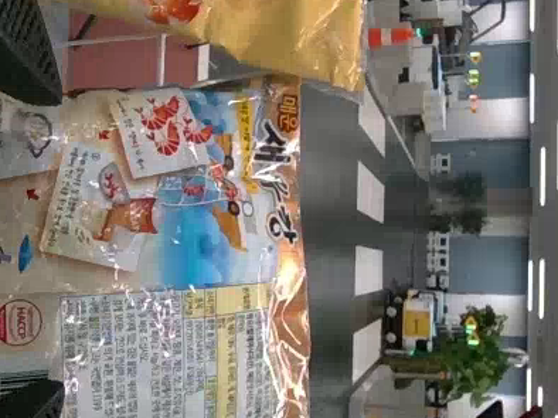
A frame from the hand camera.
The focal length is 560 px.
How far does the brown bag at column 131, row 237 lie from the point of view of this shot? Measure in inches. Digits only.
7.6
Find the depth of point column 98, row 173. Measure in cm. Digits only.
19.4
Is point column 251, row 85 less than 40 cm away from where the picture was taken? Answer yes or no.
yes
